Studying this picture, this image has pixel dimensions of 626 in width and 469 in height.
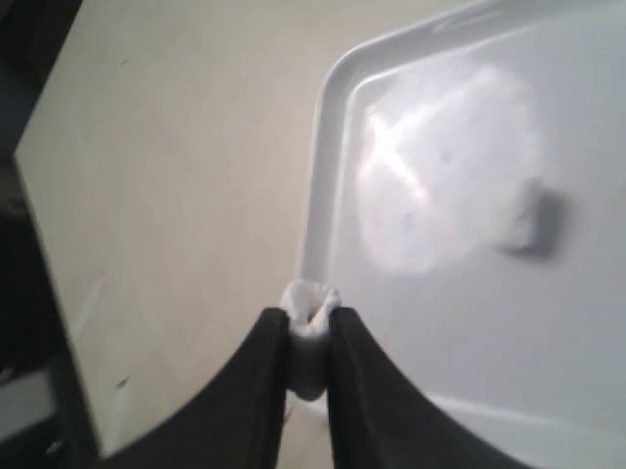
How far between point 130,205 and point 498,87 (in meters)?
0.351

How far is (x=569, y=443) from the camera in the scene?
169 mm

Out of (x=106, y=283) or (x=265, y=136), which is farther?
(x=106, y=283)

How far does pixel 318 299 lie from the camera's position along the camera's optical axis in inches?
4.78

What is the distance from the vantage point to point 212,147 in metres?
0.382

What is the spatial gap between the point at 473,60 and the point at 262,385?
0.206 m

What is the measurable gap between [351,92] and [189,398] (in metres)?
0.231

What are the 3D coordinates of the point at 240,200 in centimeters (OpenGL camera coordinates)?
(-5.1, 1.0, -34.3)

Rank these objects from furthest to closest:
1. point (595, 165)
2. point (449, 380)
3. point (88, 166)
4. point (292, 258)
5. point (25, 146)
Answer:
point (25, 146) → point (88, 166) → point (292, 258) → point (449, 380) → point (595, 165)

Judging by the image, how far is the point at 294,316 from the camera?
11.3 centimetres

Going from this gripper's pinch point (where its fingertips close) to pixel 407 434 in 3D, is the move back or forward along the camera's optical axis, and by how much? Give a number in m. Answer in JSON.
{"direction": "back", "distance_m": 0.053}

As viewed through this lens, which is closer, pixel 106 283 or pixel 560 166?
pixel 560 166

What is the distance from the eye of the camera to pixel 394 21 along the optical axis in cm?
27.7

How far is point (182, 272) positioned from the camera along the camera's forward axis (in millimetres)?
374

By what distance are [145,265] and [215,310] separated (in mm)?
112

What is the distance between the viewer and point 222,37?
15.90 inches

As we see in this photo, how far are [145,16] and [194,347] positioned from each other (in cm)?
37.0

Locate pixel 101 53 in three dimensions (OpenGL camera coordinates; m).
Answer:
(-0.256, 0.197, -0.592)

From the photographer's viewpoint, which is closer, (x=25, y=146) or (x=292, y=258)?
(x=292, y=258)

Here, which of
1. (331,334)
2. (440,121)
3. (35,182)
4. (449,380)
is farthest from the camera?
(35,182)

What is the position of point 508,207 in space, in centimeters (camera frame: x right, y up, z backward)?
(8.5, 0.3, -20.9)

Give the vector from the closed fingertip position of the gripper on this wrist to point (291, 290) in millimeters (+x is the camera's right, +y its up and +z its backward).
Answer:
(-4, 13, -2)

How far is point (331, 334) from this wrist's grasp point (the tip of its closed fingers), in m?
0.016

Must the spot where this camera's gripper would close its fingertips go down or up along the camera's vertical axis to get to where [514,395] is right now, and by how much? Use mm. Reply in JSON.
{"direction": "down", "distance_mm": 38}

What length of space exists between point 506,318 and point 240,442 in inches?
6.41

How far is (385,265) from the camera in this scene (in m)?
0.247

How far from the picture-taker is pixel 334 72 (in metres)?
0.295
